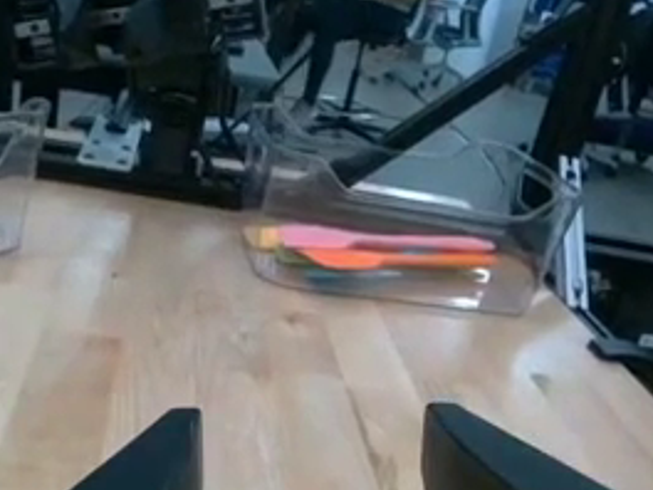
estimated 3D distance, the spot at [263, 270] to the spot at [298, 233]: 59 mm.
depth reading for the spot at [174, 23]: 540 mm.
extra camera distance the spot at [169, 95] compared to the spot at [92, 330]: 245 mm.
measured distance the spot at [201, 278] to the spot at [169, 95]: 216 mm.
